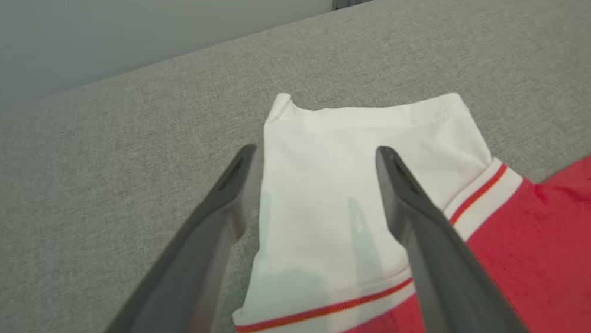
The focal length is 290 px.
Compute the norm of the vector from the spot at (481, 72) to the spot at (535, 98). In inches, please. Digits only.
1.5
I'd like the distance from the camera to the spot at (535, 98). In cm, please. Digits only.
18.7
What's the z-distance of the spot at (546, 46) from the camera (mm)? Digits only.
207
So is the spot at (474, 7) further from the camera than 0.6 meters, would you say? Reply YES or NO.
NO.
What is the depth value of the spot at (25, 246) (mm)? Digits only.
165
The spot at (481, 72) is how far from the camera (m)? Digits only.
0.198
